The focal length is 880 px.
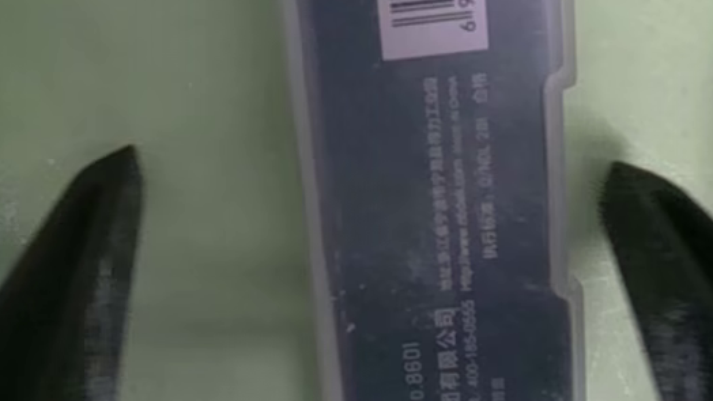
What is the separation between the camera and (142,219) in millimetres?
125

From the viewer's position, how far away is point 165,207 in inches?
5.04

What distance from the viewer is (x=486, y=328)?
120 mm

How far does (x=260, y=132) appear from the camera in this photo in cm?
12.6

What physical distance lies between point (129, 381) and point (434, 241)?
54 mm

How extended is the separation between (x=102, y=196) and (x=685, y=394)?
73 mm

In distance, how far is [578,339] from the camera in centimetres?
13.7

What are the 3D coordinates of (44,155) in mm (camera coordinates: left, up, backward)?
(45, 7, -125)

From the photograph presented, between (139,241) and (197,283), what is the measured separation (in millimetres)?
12

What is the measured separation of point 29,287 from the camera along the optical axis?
0.093m

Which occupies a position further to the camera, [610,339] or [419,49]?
[610,339]

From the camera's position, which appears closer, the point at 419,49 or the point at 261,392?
the point at 419,49

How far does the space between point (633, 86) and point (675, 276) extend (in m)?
0.035

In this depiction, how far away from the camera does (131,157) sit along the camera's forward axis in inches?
4.74

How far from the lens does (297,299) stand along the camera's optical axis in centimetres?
13.3

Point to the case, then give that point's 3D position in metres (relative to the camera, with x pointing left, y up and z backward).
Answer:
(438,171), at (-0.010, 0.004, -0.114)

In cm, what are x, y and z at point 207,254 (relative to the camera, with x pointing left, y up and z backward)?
(2.2, -0.8, -13.0)
